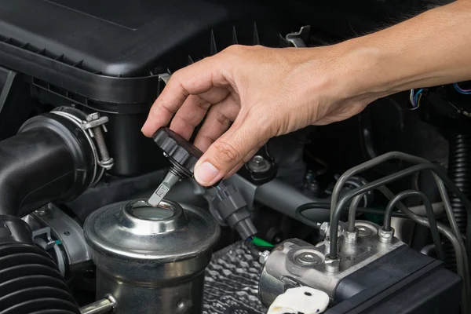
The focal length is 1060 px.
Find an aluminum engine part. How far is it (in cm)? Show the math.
Pixel: (313, 263)
Opposite edges: (260, 282), (398, 239)
Size in the image = √((398 - 260)² + (282 - 239)²) = 145 px
Real size ≈ 10.5 cm
Distance = focal length × real size / size in the image = 1060 × 10.5 / 145 = 76.8 cm
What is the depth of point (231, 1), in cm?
99.0
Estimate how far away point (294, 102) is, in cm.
77.5
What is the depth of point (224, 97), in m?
0.904
